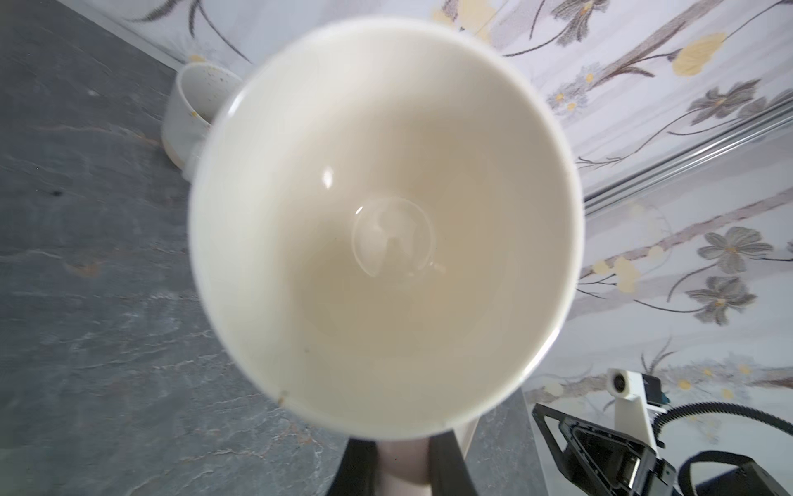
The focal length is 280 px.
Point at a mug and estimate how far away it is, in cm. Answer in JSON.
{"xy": [205, 83], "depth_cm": 31.1}
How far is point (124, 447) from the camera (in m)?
0.22
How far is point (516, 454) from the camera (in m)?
0.62
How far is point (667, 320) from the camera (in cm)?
64.1
